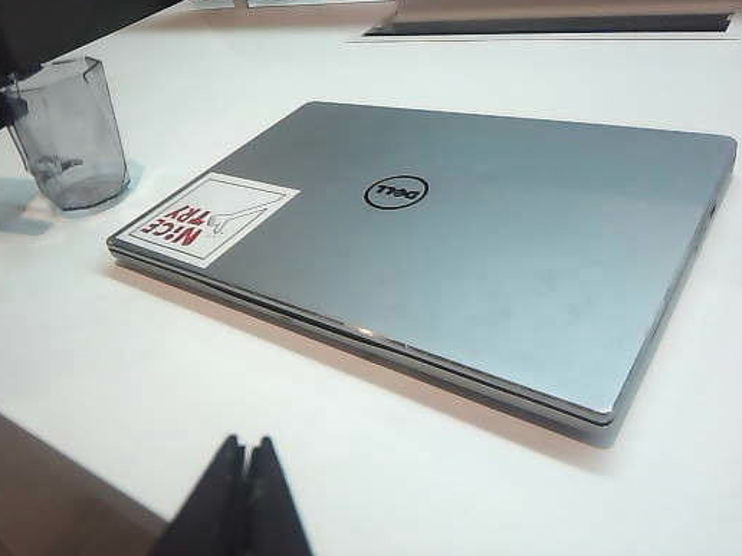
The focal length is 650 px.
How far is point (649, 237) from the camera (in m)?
0.317
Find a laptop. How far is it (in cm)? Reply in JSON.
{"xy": [475, 240], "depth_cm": 34.5}
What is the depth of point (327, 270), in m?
0.351
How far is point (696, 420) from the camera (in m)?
0.250
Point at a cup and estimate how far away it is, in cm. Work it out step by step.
Position in the image: (75, 137)
Edges: (48, 65), (85, 208)
Apparent size = sqrt((85 - 48)^2 + (208 - 65)^2) = 148 px
True size ≈ 11.5 cm
Distance from the camera = focal length * true size / apparent size = 650 * 11.5 / 148 = 50.5 cm
